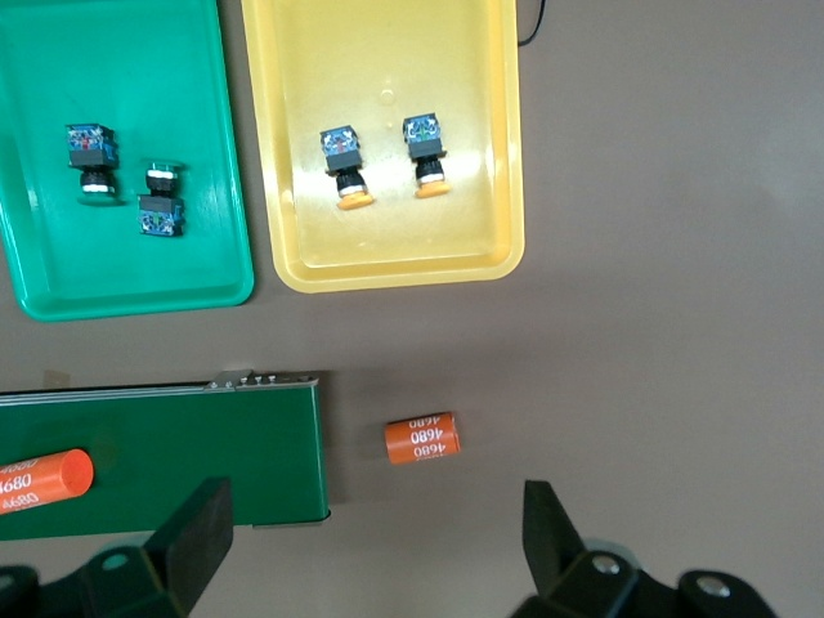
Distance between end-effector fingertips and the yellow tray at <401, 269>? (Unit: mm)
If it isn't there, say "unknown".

394 mm.

